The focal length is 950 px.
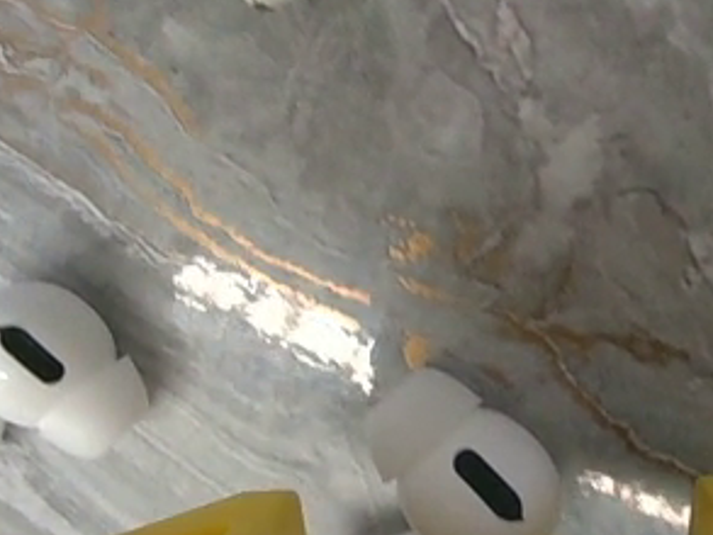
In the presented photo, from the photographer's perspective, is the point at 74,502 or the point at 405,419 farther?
the point at 74,502

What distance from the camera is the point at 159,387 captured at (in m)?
0.122

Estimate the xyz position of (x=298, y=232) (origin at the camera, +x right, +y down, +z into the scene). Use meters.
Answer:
(-0.006, -0.004, 0.108)

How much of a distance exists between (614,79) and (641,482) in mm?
43

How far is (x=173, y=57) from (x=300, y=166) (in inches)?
0.75

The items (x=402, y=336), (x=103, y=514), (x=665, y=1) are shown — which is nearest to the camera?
(x=665, y=1)

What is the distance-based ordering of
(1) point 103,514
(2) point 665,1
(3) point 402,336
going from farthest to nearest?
(1) point 103,514
(3) point 402,336
(2) point 665,1

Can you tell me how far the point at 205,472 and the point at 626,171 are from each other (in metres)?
0.065

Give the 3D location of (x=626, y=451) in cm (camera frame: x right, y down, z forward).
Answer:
(2.9, 2.0, 10.0)

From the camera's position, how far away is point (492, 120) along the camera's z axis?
0.312ft

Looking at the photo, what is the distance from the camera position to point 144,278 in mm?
118

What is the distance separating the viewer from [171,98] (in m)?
0.109

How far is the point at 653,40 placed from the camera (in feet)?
0.283

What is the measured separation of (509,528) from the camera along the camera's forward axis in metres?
0.094

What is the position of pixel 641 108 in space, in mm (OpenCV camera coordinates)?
(28, -15, 89)

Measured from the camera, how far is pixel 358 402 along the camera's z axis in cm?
11.2

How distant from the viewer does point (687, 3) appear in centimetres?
8.4

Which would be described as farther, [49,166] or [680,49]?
[49,166]

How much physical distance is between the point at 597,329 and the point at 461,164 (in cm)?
2.2

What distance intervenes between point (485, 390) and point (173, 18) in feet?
0.175

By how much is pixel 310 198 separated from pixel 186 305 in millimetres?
22

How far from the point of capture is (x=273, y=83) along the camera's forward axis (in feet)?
0.340

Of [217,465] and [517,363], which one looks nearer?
[517,363]
